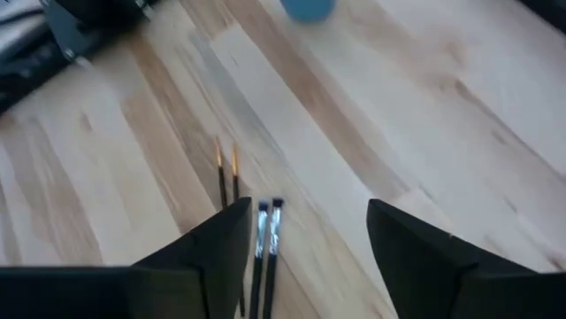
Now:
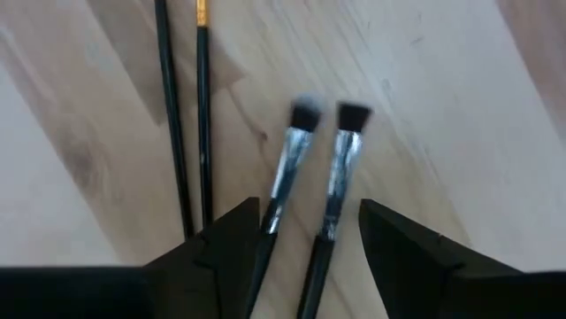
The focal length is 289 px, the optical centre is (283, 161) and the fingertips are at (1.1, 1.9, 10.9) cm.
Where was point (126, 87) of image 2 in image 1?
[206, 198]
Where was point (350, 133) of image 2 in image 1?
[276, 208]
